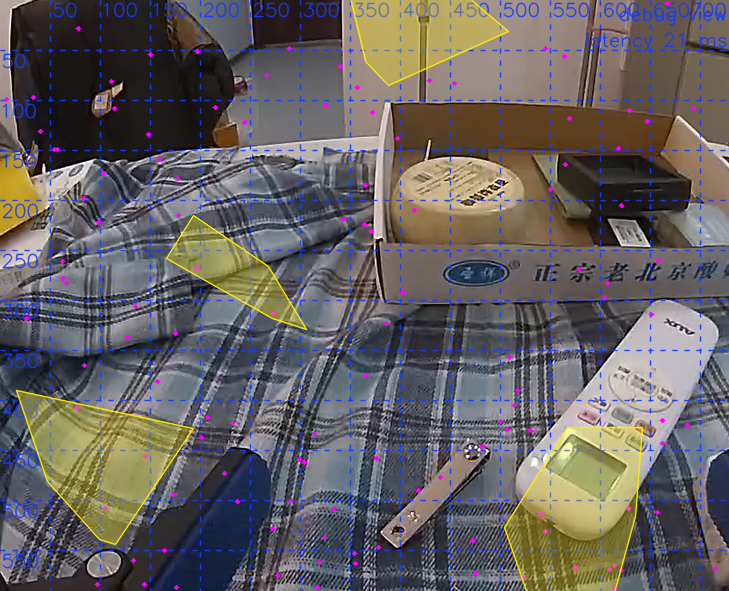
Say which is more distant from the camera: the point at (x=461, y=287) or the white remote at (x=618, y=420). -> the point at (x=461, y=287)
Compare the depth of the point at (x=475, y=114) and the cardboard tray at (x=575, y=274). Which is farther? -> the point at (x=475, y=114)
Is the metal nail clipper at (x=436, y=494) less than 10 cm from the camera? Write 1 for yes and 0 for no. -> 0
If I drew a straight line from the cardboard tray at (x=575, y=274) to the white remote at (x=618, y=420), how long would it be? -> 8.7 cm
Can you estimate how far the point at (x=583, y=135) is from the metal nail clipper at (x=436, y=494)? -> 31.4 cm
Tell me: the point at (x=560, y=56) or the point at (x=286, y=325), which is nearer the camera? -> the point at (x=286, y=325)
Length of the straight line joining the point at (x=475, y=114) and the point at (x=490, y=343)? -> 20.8 cm
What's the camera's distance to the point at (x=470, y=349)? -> 23.9 cm
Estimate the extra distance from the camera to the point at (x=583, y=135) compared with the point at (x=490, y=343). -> 13.3 cm
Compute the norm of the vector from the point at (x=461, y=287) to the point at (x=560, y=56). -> 154.7 cm
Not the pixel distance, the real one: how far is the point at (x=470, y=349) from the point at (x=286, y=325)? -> 9.0 cm
